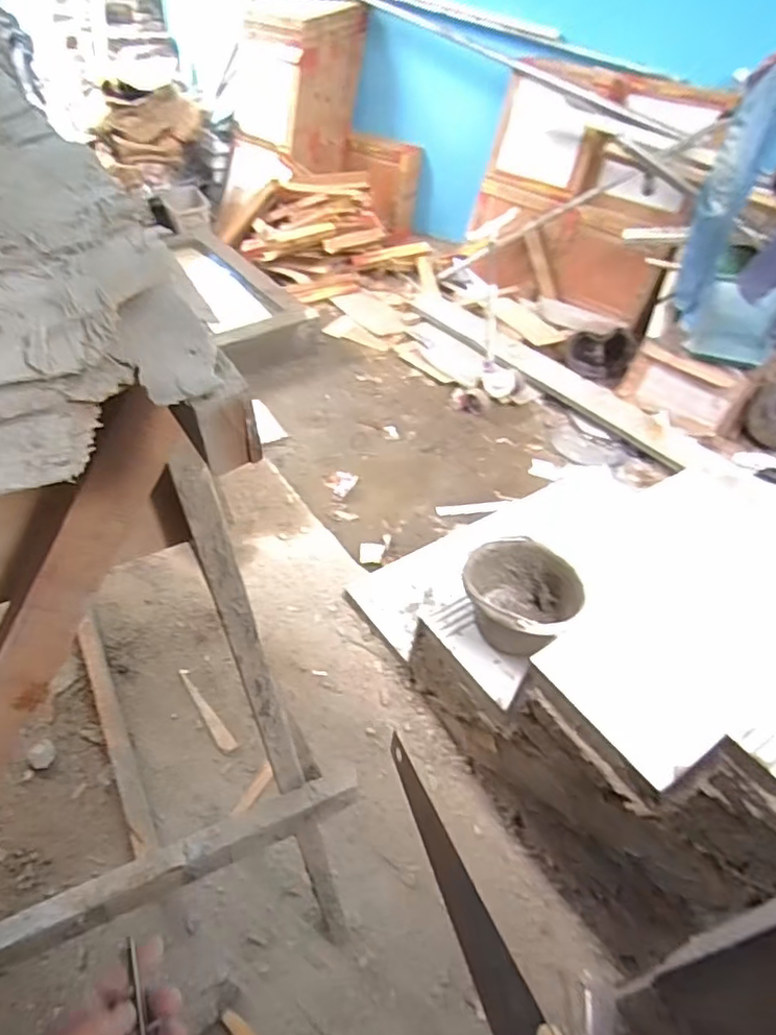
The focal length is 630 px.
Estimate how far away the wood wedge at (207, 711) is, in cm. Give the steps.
Opposite edges: (178, 673), (233, 752)
Actual size ≈ 23.8 cm
Apparent size = sqrt((233 - 178)^2 + (752 - 673)^2) = 96 px
Distance from the camera = focal length * actual size / apparent size = 630 * 23.8 / 96 = 156.2 cm
